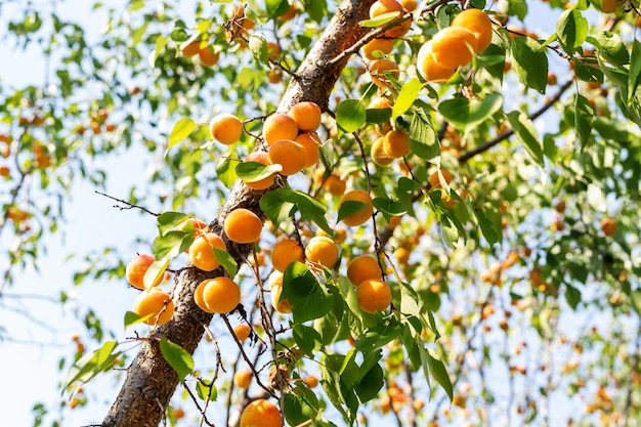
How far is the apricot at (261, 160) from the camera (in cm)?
91.7
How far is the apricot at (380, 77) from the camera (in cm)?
108.3
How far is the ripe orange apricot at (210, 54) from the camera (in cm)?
189.3
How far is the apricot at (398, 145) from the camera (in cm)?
110.2
